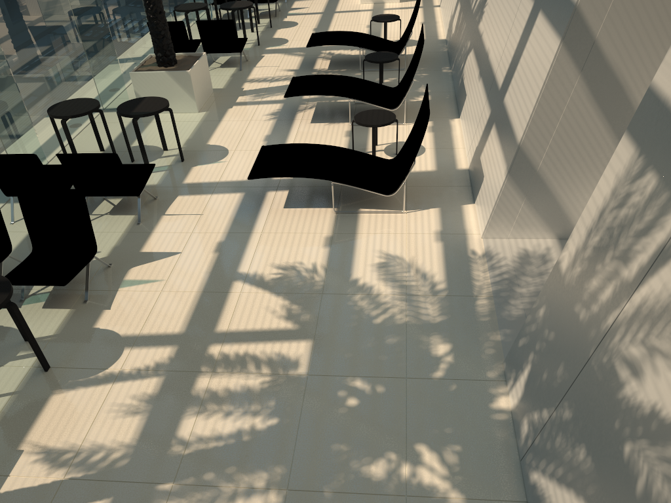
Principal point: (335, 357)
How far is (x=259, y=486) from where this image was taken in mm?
4002

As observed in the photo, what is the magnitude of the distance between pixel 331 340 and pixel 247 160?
159 inches

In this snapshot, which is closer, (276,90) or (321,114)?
(321,114)

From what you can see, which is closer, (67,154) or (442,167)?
(67,154)

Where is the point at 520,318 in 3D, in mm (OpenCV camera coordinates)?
(1682, -356, 5192)

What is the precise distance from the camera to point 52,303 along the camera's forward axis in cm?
572

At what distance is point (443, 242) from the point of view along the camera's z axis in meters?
6.19

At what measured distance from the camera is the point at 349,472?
4055 mm

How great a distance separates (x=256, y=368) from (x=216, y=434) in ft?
2.47

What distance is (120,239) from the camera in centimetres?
657

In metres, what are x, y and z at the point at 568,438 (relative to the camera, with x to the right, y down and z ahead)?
(1.39, 0.48, 3.41)

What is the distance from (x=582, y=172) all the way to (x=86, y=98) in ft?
21.4

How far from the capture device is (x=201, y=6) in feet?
38.5

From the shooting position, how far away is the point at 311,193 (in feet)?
23.5

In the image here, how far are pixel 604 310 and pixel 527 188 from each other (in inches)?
115

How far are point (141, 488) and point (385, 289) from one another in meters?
2.91

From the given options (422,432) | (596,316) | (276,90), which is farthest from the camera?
(276,90)

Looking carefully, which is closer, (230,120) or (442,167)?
(442,167)

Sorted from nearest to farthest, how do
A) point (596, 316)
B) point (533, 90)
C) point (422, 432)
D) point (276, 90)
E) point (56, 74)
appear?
point (596, 316)
point (422, 432)
point (533, 90)
point (56, 74)
point (276, 90)

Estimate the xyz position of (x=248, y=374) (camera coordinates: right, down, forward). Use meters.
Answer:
(-0.73, 0.15, 4.83)

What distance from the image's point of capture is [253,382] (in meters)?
4.76

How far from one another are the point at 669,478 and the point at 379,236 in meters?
4.41

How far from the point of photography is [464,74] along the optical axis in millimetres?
8947
